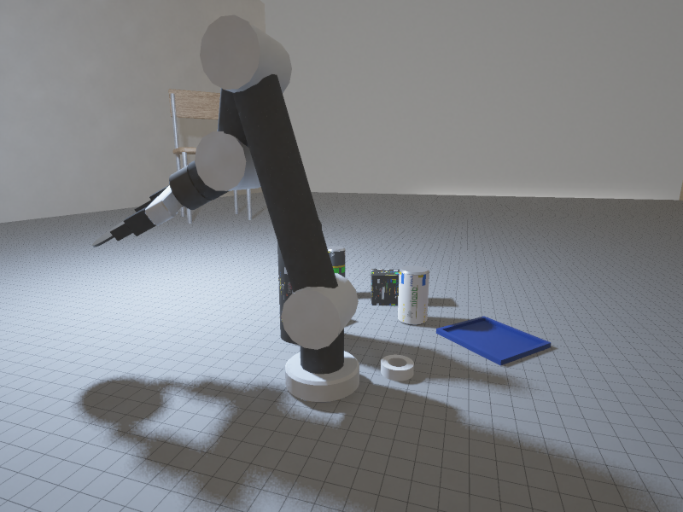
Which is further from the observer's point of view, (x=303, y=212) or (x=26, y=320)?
(x=26, y=320)

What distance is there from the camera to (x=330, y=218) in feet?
8.846

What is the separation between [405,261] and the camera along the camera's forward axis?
4.826 ft

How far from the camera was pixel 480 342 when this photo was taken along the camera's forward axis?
0.781 meters

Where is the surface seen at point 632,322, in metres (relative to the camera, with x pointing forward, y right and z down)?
(0.896, 0.662, 0.151)

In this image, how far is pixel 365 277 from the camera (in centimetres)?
125.2

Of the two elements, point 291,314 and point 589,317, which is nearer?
point 291,314

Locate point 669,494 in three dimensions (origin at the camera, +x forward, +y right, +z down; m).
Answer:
(0.422, 0.352, 0.256)

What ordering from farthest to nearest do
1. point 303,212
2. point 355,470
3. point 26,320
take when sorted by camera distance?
1. point 26,320
2. point 303,212
3. point 355,470

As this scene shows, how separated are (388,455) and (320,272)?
25.3 cm

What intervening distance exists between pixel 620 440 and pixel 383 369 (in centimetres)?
32.8

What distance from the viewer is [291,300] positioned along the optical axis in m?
0.568

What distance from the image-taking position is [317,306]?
0.558 meters

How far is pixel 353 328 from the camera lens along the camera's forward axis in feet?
2.801

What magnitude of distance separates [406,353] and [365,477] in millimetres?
318

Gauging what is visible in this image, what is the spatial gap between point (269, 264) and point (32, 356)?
78.1 centimetres

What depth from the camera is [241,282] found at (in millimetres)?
1202

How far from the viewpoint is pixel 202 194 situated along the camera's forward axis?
645 millimetres

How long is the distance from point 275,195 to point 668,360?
0.759 metres

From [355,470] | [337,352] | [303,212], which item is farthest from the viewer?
[337,352]

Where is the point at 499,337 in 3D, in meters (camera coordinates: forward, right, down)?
(0.805, 0.324, 0.167)

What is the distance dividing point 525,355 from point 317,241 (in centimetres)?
45.6

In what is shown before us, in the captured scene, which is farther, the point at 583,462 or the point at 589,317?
the point at 589,317
